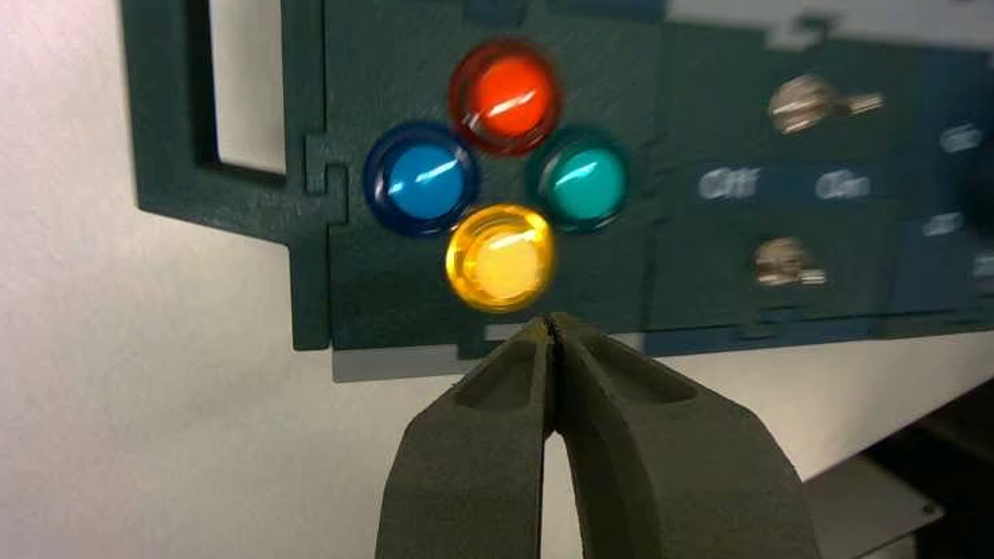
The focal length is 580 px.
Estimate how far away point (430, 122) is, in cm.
16.2
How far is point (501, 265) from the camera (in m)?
0.17
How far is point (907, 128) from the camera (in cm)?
20.8
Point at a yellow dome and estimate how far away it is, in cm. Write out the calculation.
Pixel: (503, 255)
Edge pixels: (445, 258), (555, 258)
Size in pixels = 555 - 445 = 110 px
Real size ~ 3.3 cm
Depth = focal length * real size / size in pixels = 580 * 3.3 / 110 = 17.4 cm
